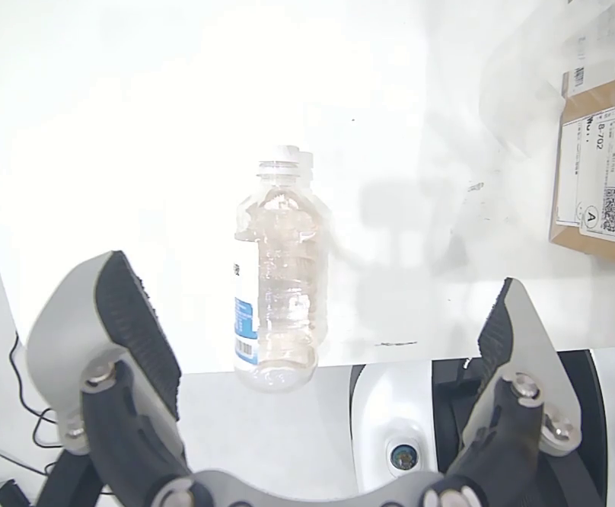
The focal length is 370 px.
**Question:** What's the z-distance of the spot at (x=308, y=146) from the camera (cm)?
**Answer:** Approx. 29 cm

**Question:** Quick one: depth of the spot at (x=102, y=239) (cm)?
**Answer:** Approx. 32 cm

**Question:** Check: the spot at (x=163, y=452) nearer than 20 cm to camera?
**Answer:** Yes

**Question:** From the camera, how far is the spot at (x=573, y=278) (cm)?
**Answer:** Approx. 29 cm

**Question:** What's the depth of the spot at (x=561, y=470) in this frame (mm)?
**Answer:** Approx. 73 mm

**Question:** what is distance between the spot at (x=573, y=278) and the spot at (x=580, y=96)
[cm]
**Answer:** Approx. 14 cm

